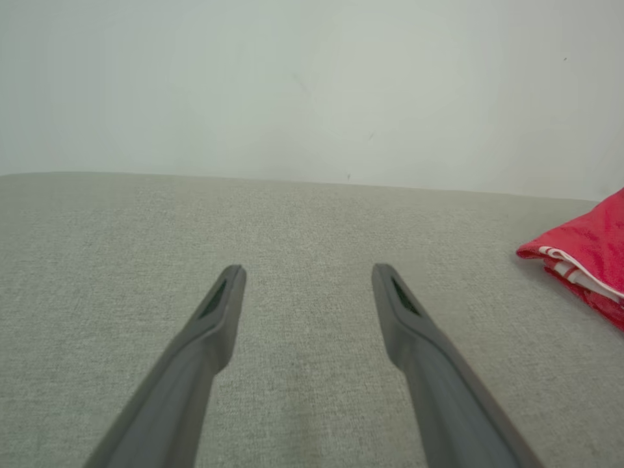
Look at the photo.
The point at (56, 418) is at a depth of 13.7 centimetres.
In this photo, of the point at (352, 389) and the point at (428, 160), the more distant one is the point at (428, 160).
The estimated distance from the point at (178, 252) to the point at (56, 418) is 12.6 centimetres.
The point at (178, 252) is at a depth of 24.1 centimetres.
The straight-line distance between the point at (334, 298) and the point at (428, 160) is 60.5 centimetres.
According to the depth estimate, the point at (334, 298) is 22.0 centimetres from the camera.
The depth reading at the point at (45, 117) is 53.9 centimetres.
